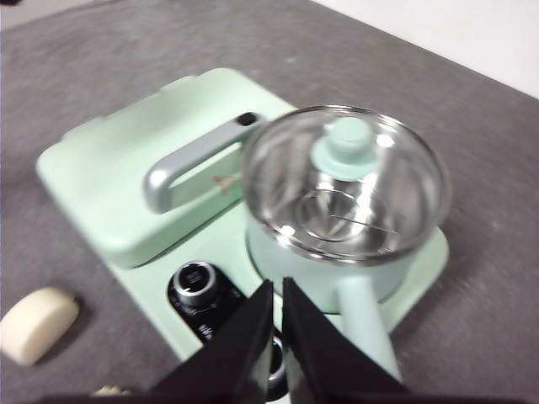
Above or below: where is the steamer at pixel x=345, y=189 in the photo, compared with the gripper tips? above
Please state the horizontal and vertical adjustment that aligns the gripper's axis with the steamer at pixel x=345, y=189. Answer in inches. right 2.2 inches and down 1.2 inches
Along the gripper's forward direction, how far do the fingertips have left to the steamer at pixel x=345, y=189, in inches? 7.2 inches
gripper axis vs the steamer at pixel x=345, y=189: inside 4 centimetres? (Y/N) N
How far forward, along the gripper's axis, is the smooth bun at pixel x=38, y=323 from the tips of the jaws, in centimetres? 16.0 centimetres
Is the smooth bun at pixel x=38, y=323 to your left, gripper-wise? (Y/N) Y
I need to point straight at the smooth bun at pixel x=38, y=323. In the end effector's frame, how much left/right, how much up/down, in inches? left 8.0 inches and down 5.6 inches
